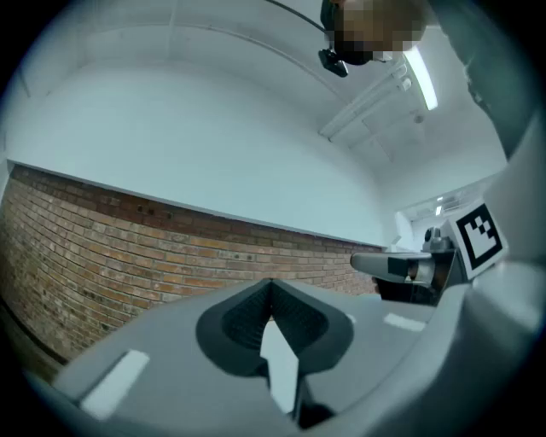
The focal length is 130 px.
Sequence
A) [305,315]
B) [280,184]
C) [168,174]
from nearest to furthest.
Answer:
[305,315] < [168,174] < [280,184]

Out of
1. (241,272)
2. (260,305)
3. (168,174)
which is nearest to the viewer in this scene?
(260,305)

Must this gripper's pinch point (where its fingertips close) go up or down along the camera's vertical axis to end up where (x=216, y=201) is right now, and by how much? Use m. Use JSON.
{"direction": "up", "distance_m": 0.139}

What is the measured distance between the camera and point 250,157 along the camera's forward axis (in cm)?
79.1

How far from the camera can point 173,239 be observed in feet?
2.057

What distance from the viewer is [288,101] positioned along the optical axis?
114.3cm

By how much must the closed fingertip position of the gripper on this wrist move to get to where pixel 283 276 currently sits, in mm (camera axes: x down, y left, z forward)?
(359, -72, 753)

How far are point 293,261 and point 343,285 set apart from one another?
0.676 meters

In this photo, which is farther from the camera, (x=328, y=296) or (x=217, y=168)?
(x=217, y=168)

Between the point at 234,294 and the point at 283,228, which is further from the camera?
the point at 283,228

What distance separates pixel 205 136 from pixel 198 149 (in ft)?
0.372

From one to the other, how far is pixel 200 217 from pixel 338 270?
1231 mm

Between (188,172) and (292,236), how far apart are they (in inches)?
31.56

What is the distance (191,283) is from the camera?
615 mm

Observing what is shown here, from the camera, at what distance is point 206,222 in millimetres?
729

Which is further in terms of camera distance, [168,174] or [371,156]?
[371,156]

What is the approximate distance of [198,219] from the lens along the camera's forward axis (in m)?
0.710

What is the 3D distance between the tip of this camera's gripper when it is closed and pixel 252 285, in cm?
3.1

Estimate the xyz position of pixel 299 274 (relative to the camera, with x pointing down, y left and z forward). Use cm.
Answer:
(42.8, -20.2, 91.7)

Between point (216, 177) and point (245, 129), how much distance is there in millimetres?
458

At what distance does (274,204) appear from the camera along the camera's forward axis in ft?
2.597

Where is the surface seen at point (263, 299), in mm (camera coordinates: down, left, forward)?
(63, 7, 90)

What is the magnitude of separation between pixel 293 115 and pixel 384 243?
189.8 centimetres

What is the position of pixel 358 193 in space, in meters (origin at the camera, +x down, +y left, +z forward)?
(-0.276, -0.970, 1.276)

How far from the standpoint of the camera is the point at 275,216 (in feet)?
2.557

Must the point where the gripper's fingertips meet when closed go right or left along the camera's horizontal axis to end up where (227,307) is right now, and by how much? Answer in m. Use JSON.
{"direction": "left", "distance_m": 0.032}

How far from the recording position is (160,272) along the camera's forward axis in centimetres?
55.4
